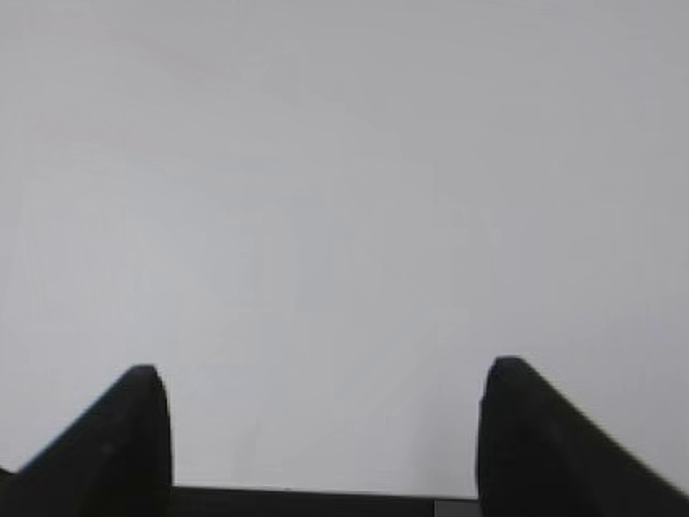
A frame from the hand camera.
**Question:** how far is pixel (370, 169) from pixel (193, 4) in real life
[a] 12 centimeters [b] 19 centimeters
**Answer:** a

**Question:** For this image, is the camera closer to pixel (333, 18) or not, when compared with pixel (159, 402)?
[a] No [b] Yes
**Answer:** a

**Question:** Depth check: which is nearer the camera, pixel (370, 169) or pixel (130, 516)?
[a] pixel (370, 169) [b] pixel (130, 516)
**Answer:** b

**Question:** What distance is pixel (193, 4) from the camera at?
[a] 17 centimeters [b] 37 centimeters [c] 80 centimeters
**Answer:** b

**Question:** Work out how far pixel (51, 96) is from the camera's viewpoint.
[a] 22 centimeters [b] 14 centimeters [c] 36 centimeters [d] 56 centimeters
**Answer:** c

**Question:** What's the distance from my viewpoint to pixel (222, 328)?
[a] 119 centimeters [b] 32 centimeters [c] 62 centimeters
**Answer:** b

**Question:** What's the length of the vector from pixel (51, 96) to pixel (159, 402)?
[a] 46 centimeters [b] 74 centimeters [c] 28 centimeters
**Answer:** c

